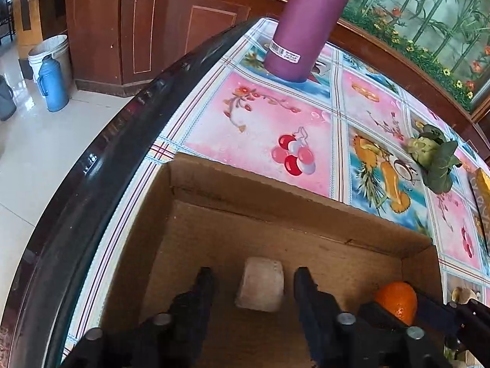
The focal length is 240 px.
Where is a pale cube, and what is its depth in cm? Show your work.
Position in the image: (260, 289)
Edge pixels: (241, 280), (284, 290)
Apparent size = sqrt((284 - 241)**2 + (290 - 280)**2) = 44 px
Physical size ~ 2.2 cm
Depth = focal length * physical size / apparent size = 240 * 2.2 / 44 = 12.0 cm
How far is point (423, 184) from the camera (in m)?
0.256
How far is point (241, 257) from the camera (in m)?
0.141
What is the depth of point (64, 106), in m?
0.996
